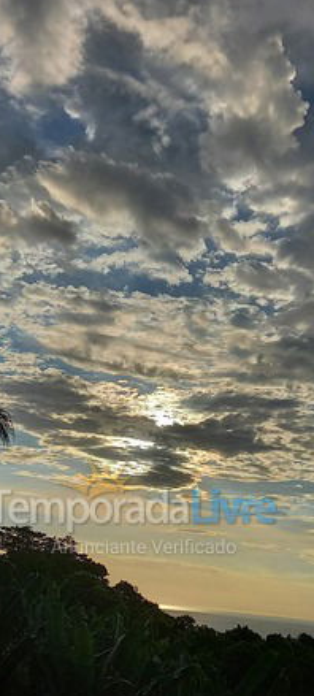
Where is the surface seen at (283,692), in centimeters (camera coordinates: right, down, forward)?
(184, 502, 1161)

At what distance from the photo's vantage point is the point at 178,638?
20.6 m

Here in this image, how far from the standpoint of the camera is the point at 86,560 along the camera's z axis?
35.4 m

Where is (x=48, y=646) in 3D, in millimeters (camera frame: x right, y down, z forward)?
(-1600, 4398, 11742)

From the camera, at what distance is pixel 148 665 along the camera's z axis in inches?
475

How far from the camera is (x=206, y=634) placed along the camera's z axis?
20279mm

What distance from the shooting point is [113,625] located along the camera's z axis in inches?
628

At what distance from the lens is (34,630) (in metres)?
12.4

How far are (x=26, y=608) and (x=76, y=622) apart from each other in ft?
2.79

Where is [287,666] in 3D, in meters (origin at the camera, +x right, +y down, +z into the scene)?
(2.26, 5.49, 13.76)

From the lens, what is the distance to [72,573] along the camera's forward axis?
92.2 feet

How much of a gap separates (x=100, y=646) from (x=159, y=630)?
28.4 ft

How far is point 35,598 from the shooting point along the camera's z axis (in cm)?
1507

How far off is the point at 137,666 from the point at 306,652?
20.1 ft

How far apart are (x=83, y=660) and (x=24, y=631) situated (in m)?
1.32

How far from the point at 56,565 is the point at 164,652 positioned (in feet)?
51.0

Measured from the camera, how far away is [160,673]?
471 inches

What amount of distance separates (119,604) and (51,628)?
434 inches
